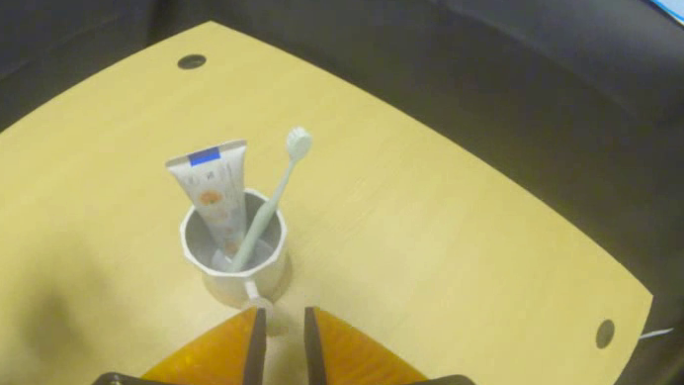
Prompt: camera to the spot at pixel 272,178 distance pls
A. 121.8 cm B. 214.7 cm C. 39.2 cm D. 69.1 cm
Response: C.

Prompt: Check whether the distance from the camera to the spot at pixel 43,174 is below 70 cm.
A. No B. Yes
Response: B.

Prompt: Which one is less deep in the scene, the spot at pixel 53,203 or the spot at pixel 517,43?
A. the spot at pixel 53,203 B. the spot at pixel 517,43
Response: A.

